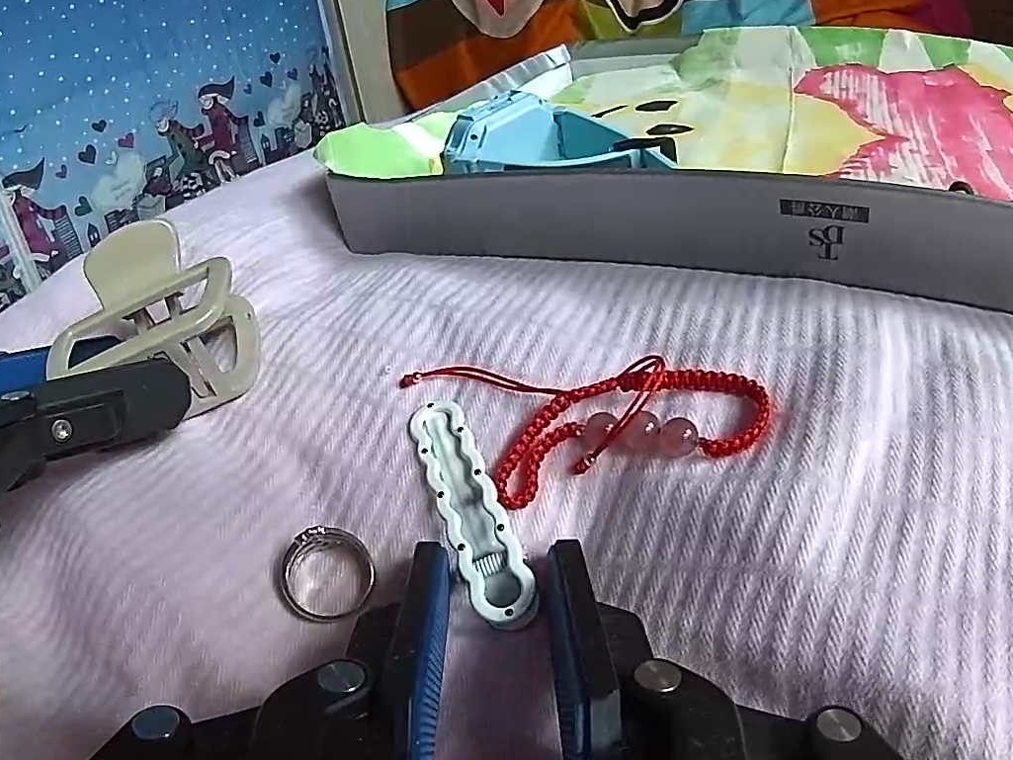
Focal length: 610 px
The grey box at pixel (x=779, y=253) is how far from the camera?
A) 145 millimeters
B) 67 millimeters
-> A
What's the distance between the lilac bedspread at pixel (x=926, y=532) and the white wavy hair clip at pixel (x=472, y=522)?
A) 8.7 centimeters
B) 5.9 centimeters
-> A
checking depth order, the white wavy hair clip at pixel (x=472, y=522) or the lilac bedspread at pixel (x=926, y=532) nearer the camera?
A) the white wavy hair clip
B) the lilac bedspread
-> B
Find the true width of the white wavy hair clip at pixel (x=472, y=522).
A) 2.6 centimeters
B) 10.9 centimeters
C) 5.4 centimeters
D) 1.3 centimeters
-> D
